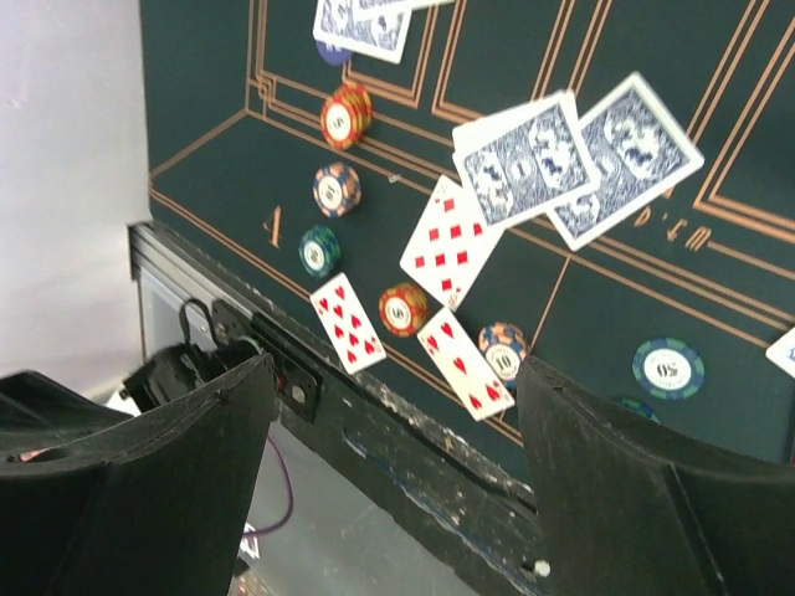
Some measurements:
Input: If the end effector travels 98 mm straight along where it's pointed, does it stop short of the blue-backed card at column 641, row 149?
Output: yep
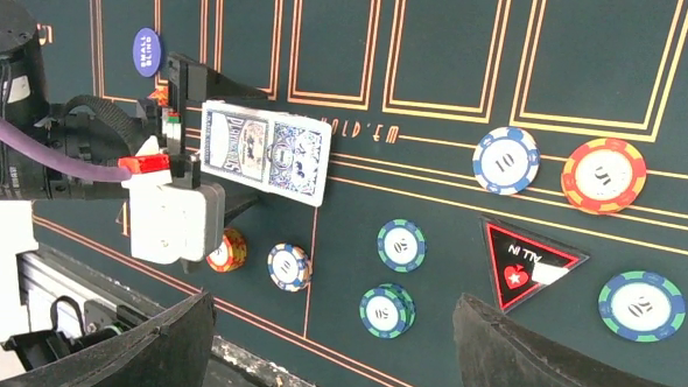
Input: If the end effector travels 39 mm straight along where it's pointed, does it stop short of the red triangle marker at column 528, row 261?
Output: yep
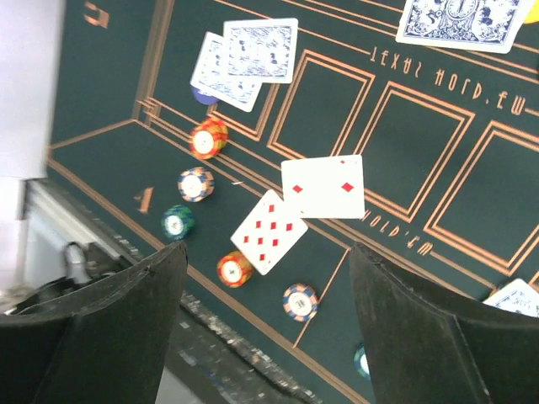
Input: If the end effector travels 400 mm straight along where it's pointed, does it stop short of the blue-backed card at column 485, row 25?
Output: nope
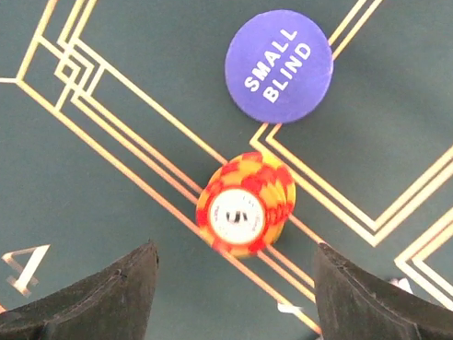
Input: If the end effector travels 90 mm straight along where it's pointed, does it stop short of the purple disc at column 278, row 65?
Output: nope
